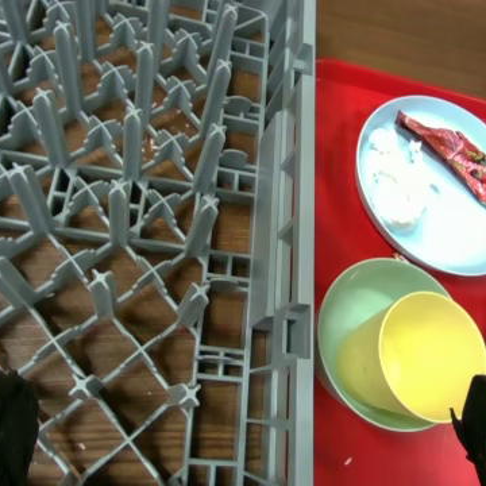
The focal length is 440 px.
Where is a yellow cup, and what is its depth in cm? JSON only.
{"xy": [413, 355], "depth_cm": 31.5}
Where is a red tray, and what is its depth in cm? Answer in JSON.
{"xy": [365, 454], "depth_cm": 31.7}
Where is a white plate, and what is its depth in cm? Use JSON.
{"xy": [463, 240], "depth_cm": 40.5}
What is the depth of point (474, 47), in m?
0.519
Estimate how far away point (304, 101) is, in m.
0.292
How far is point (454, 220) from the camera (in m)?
0.410
